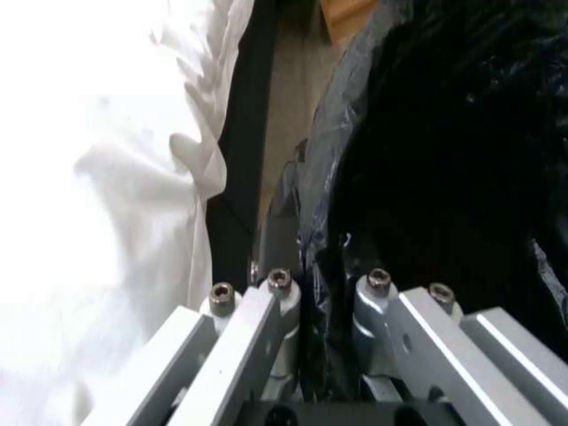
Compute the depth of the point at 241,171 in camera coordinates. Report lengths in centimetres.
47.7 cm.
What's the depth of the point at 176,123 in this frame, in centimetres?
24.5 cm.
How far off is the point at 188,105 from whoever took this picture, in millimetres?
262 mm.
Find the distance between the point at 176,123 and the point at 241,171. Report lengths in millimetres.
234 mm.
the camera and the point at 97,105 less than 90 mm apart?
No.
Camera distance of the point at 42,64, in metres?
0.179 m.
